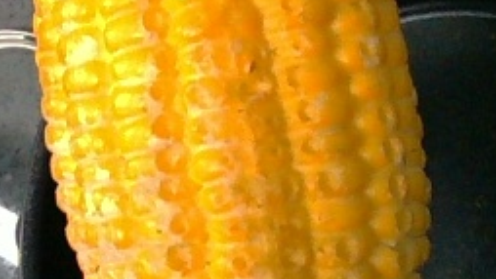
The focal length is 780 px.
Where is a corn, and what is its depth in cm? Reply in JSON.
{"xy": [233, 131], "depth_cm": 8.3}
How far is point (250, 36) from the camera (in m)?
0.08
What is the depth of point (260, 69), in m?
0.08
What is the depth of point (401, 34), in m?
0.09
